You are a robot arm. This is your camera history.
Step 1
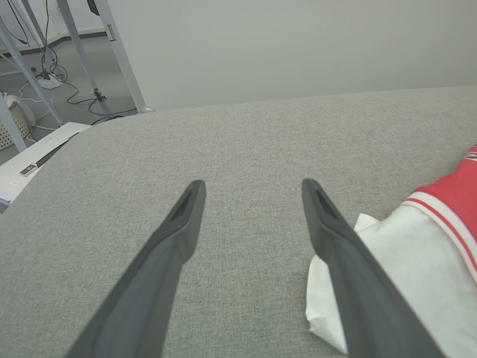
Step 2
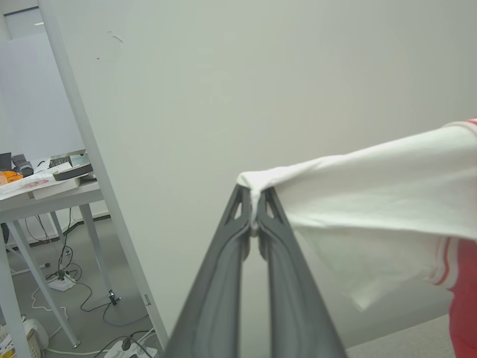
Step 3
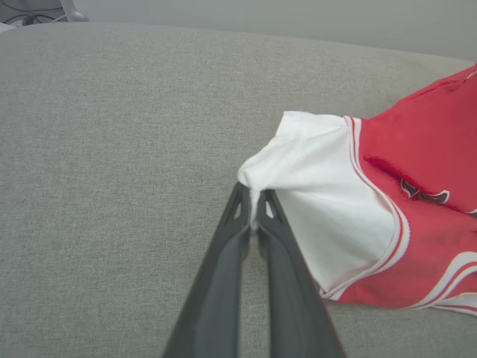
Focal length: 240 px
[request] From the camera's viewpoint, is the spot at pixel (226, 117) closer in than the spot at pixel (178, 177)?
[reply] No
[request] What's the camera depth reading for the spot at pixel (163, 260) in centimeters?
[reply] 19.0 centimeters
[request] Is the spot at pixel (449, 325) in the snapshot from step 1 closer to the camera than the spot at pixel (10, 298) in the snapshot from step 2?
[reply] Yes
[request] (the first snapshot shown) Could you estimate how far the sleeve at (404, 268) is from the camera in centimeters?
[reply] 15.9 centimeters
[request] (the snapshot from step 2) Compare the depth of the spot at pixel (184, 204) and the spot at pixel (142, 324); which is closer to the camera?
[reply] The spot at pixel (184, 204)
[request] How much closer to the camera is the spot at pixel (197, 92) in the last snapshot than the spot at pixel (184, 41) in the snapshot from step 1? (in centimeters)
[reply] 23.8 centimeters
